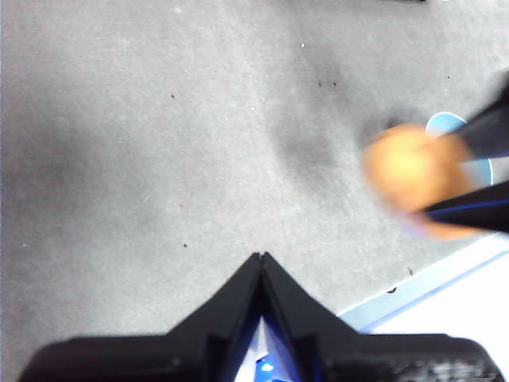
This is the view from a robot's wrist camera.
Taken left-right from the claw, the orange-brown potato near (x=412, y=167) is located 9 centimetres to the right.
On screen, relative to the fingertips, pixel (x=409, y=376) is lower.
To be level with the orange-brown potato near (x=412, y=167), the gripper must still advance 11 centimetres.
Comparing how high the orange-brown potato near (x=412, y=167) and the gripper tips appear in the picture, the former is higher.
